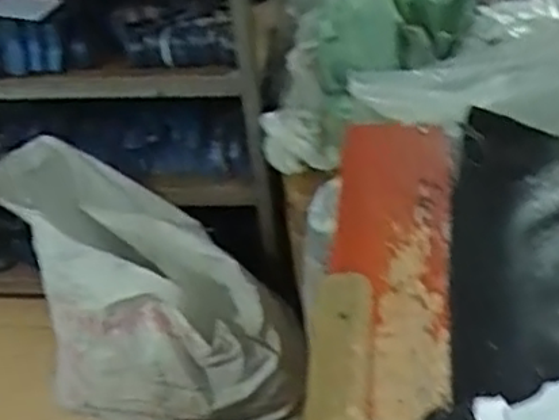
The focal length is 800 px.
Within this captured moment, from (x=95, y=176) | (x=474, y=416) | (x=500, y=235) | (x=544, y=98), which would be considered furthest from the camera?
(x=95, y=176)

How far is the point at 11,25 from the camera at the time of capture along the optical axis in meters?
1.573

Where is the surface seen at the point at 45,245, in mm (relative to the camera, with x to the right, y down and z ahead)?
(-434, 69, 1530)

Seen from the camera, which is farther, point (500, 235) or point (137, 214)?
point (137, 214)

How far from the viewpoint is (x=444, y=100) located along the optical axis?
105.2cm

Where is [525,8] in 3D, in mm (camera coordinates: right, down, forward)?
(491, -401, 1581)

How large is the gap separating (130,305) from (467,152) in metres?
0.889

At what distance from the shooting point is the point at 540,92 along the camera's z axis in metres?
0.931

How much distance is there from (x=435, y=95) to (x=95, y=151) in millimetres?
977

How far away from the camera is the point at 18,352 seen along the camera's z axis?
1.936 meters

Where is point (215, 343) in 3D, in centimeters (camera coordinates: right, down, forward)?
(-12.3, 25.9, 154.7)

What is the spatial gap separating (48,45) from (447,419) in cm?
130.6

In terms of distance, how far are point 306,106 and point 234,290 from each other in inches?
16.58

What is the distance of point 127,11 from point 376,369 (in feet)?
3.909

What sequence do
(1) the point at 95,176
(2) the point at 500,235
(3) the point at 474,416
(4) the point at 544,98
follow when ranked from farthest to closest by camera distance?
(1) the point at 95,176 > (4) the point at 544,98 > (2) the point at 500,235 > (3) the point at 474,416

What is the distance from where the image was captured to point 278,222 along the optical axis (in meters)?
1.879

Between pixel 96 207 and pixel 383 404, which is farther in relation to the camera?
pixel 96 207

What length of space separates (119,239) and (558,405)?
1.353 m

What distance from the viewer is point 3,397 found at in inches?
72.56

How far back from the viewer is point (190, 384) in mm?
1609

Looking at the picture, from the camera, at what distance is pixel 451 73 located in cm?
106.9

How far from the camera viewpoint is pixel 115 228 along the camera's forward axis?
70.76 inches

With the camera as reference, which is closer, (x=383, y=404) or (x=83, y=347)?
(x=383, y=404)
